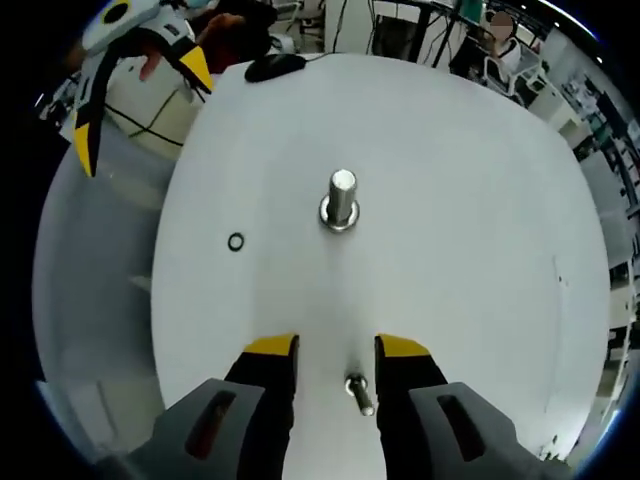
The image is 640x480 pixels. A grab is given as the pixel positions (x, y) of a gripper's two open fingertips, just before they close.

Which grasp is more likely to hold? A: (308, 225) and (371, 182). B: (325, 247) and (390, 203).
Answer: A

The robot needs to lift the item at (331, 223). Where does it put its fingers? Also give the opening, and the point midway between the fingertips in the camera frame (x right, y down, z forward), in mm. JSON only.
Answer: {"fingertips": [[315, 198], [366, 206]], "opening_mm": 41, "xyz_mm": [11, -34, 164]}

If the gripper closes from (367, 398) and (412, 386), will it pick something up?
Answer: No

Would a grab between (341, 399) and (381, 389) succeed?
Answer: Yes

